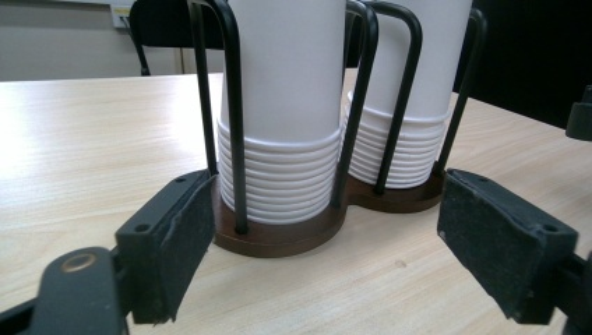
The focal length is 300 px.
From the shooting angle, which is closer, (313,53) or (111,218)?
(313,53)

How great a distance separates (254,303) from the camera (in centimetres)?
14.7

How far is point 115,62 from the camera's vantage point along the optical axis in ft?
4.32

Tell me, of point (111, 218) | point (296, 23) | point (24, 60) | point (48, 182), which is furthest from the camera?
point (24, 60)

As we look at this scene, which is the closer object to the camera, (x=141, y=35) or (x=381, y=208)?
(x=381, y=208)

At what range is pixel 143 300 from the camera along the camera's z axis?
6.6 centimetres

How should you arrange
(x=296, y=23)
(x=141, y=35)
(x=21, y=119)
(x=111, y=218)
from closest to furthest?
1. (x=296, y=23)
2. (x=111, y=218)
3. (x=21, y=119)
4. (x=141, y=35)

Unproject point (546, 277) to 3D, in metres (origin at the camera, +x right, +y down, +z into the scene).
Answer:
(0.053, 0.023, 0.063)

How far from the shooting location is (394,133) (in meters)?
0.19

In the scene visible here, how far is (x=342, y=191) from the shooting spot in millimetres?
197

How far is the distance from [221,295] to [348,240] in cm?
8.3

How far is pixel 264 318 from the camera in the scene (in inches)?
5.55

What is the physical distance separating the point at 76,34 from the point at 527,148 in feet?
5.02

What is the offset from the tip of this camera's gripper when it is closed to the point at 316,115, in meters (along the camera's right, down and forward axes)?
(0.001, -0.034, 0.042)

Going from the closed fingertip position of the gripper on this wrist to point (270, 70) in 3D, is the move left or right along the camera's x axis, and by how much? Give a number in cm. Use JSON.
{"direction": "left", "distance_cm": 2.2}

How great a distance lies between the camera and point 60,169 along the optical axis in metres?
0.23

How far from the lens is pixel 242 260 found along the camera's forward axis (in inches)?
6.67

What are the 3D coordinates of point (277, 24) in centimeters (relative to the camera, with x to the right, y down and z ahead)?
(-0.8, -6.2, 13.0)

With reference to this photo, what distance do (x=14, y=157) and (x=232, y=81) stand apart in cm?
22.9

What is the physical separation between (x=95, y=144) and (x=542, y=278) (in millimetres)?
312

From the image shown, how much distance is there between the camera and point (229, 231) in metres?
0.17

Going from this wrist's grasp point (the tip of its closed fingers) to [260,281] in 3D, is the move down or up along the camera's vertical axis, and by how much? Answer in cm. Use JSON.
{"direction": "down", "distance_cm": 5.2}

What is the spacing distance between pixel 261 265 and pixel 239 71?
0.337ft

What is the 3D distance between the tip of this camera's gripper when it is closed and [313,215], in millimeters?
78

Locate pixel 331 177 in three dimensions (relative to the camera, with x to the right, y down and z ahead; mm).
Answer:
(22, 6, 190)

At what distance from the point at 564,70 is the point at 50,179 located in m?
1.20
